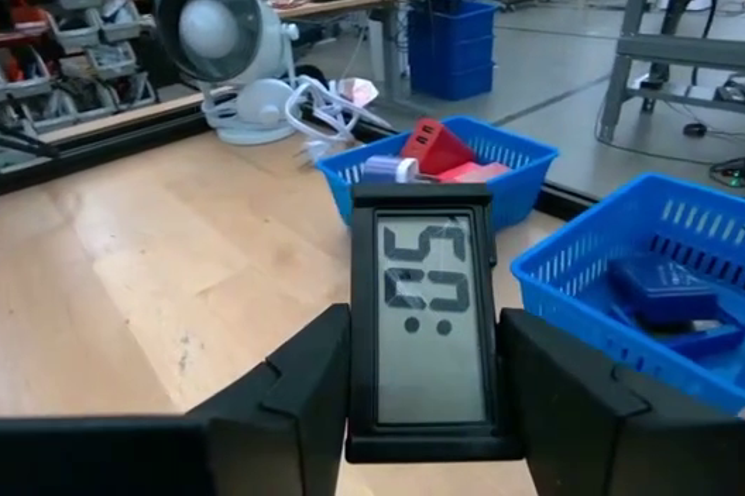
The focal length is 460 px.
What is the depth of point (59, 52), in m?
1.755
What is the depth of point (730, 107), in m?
2.240
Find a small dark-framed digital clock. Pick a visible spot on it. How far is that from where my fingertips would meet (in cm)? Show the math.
Where the fingertips would meet: at (422, 319), depth ≈ 10.9 cm
Small dark-framed digital clock: at (428, 409), depth ≈ 9.9 cm
Forward = object depth - fingertip depth = 9.9 - 10.9 = -1.0 cm
Right of the fingertips ≈ 0.0 cm
Down from the fingertips ≈ 1.8 cm
Distance = √(forward² + right² + down²) = √((-1.0)² + 0.0² + 1.8²) = 2.1 cm
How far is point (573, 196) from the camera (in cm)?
36.0
